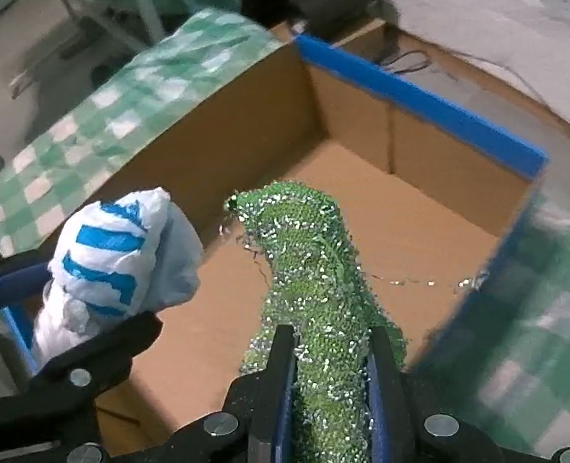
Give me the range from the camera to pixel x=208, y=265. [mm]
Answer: Roughly 370 mm
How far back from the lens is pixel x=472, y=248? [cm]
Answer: Roughly 32.8 cm
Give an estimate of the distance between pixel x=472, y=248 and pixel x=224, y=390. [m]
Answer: Roughly 0.219 m
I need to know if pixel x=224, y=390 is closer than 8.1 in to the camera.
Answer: No
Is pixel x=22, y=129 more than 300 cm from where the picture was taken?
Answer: No
